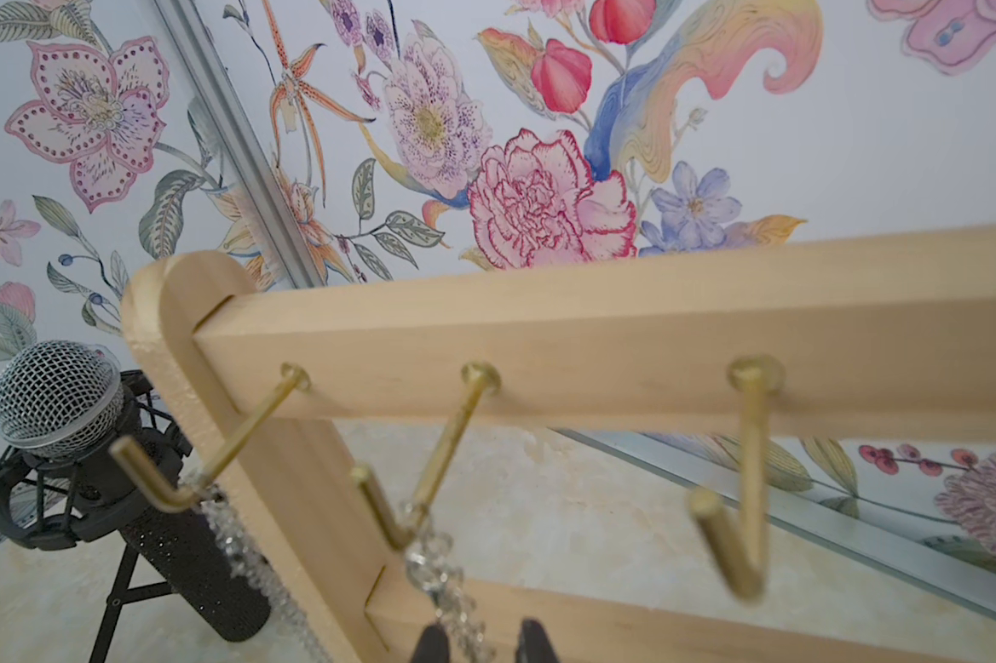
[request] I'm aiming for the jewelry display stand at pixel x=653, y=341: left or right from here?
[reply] Right.
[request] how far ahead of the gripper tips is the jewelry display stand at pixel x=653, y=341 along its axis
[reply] 0.006 m.
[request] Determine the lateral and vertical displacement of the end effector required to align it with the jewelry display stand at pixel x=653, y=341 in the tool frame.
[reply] Right by 0.023 m, up by 0.053 m.
